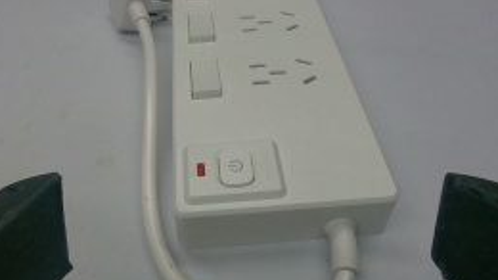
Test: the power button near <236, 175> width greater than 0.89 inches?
Nope.

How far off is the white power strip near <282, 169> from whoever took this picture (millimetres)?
Maybe 162 millimetres.

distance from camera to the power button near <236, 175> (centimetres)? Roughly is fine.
Depth: 16 centimetres.

